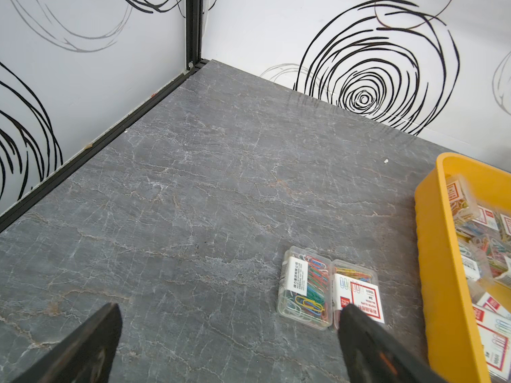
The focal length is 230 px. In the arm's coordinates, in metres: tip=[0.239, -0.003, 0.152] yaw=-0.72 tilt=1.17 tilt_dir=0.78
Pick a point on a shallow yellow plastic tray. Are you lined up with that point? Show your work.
Shallow yellow plastic tray: pixel (457, 359)
Spot straight below the gripper: (202, 350)
Error right in the image ≈ 0.210 m
Error up in the image ≈ -0.009 m
Image right, in the arm's axes = (cos(yaw), sin(yaw)) = (cos(-0.72), sin(-0.72)) = (0.752, -0.659)
Image up, in the arm's axes = (-sin(yaw), cos(yaw)) = (0.659, 0.752)
Move = error right × image right + error up × image up = 0.210 × (0.752, -0.659) + (-0.009) × (0.659, 0.752) = (0.152, -0.145) m
New position = tip + move = (0.239, -0.003) + (0.152, -0.145) = (0.391, -0.148) m
Distance to move = √(0.152² + (-0.145)²) = 0.210 m
Lined up (within 0.02 m)? 0.210 ≥ 0.02, so no
